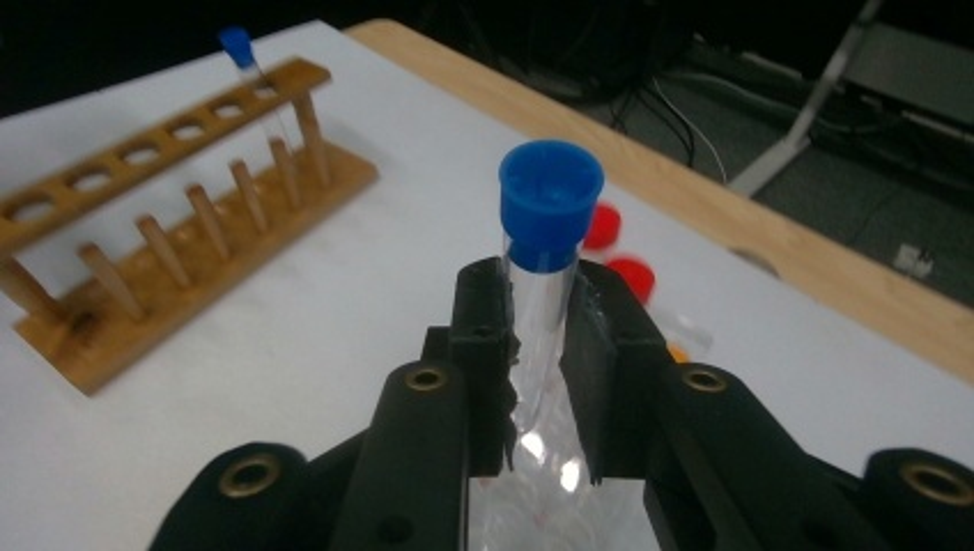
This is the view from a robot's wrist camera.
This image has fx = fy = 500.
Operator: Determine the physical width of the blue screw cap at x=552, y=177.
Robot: around 1 centimetre
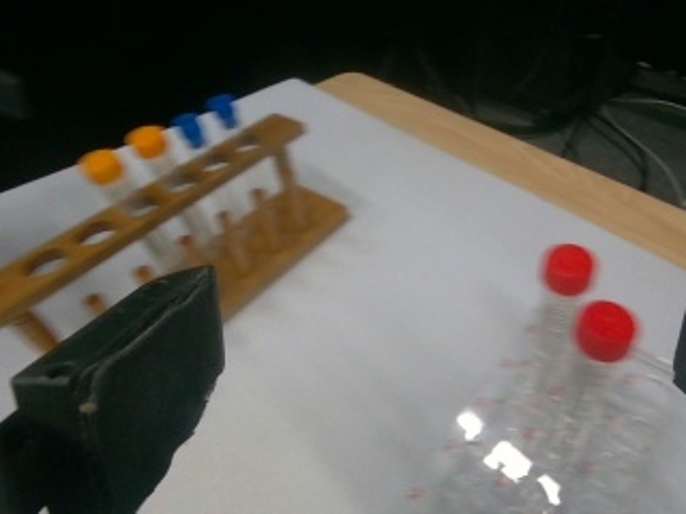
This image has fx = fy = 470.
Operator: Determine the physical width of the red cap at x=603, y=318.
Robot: around 2 centimetres
